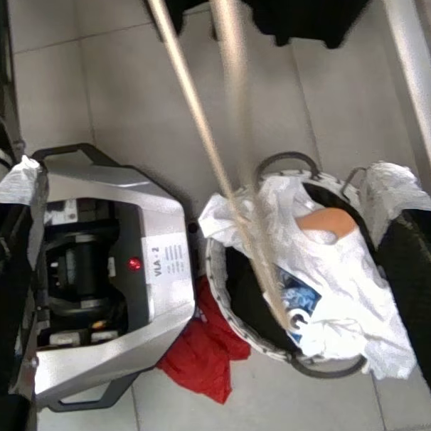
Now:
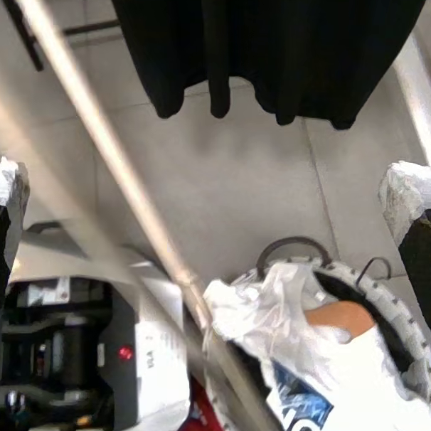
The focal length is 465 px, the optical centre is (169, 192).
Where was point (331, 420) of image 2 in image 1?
[319, 308]
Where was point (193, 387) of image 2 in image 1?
[196, 290]
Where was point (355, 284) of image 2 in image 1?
[340, 192]
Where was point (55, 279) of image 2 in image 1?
[62, 202]
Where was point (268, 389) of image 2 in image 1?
[265, 285]
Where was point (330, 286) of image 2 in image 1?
[317, 195]
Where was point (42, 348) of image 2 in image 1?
[55, 264]
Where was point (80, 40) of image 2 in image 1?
out of view
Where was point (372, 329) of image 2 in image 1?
[354, 231]
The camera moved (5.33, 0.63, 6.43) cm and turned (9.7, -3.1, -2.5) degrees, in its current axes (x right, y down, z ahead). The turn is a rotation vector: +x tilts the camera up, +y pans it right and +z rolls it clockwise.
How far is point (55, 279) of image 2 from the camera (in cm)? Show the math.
Match in image 1: (62, 202)
Lens distortion: small
With the camera's turn undone = (62, 202) rotated by (-9.7, 3.1, 2.5) degrees = (85, 277)
Shift in x = 85 − 55 = 30 px
Pixels from centre = 85 − 169 = -84 px
Depth = (focal length × move right − pixels from centre × move ahead) ÷ shift = (465 × 5.33 − (-84) × 6.43) ÷ 30 = (2478.45 − (-540.12)) ÷ 30 = 3018.57 ÷ 30 = 100.6 cm
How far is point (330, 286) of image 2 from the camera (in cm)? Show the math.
Match in image 1: (317, 195)
Lens distortion: small
With the camera's turn undone = (317, 195) rotated by (-9.7, 3.1, 2.5) degrees = (346, 283)
Shift in x = 346 − 330 = 16 px
Pixels from centre = 346 − 169 = 177 px
Depth = (focal length × move right − pixels from centre × move ahead) ÷ shift = (465 × 5.33 − 177 × 6.43) ÷ 16 = (2478.45 − 1138.11) ÷ 16 = 1340.34 ÷ 16 = 83.8 cm
